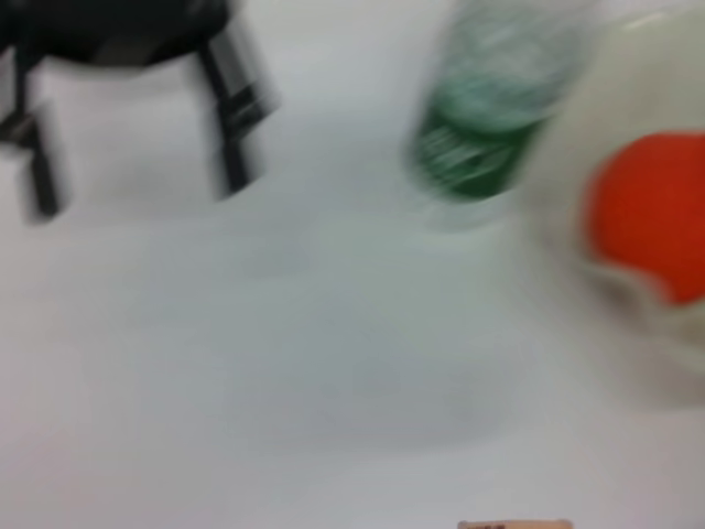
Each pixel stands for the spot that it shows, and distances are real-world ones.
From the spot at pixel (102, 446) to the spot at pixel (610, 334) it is 25.1 centimeters.
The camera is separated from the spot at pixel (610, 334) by 34.8 centimeters.
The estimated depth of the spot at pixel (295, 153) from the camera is 37.8 centimeters.
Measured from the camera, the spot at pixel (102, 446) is 29.0 centimeters away.
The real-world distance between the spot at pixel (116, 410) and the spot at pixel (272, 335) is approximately 7.7 centimeters.
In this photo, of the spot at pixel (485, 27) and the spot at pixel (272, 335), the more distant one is the spot at pixel (272, 335).
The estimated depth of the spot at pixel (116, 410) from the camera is 29.9 centimeters.
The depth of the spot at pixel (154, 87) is 39.1 centimeters.
